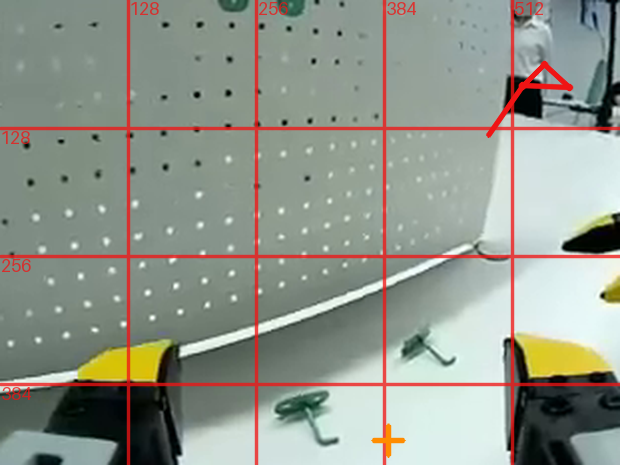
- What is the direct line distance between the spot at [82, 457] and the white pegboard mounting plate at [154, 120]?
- About 0.262 metres
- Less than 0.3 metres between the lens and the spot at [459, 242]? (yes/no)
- No
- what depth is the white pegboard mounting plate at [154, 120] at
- About 0.280 metres
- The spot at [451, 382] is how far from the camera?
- About 0.348 metres
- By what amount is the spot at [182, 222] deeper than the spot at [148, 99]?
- About 0.053 metres
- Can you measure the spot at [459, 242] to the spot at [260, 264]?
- About 0.314 metres
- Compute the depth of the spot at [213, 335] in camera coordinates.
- About 0.385 metres
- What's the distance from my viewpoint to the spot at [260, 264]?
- About 0.383 metres
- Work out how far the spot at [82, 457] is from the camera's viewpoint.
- About 0.057 metres
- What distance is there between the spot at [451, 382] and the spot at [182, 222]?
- About 0.266 metres
